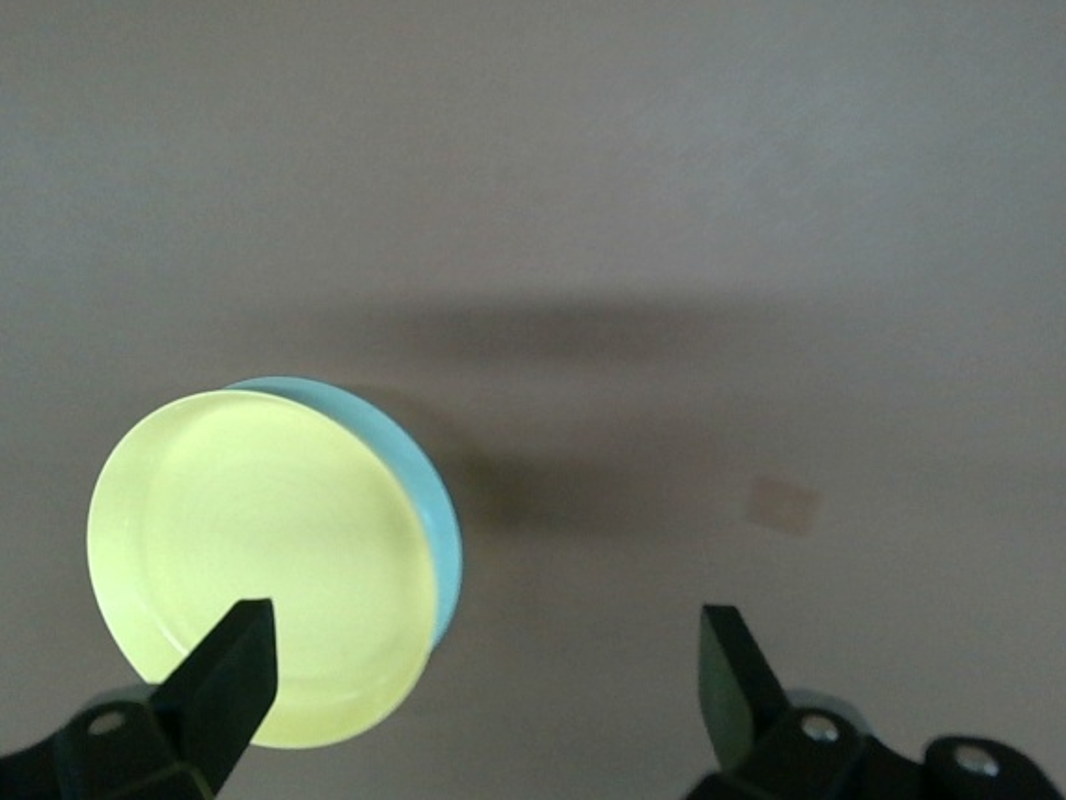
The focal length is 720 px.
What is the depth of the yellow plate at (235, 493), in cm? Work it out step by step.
True size ≈ 18.1 cm
Edges: (103, 471), (426, 658)
Apparent size = √((426 - 103)² + (658 - 471)²) = 373 px
Distance from the camera = focal length · true size / apparent size = 720 · 18.1 / 373 = 34.9 cm
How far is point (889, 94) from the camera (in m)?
0.294
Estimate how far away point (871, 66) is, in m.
0.294
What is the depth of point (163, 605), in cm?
37.5
